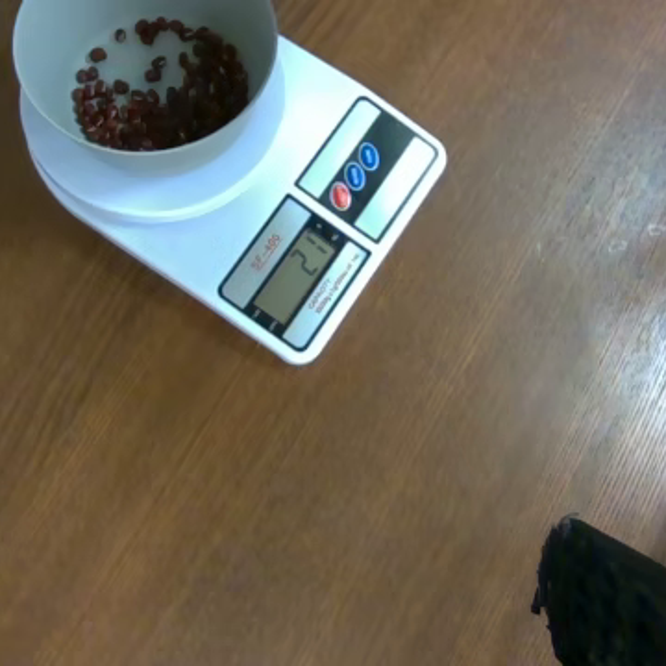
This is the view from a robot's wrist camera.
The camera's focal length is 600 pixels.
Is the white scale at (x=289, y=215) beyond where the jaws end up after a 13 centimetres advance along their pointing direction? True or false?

true

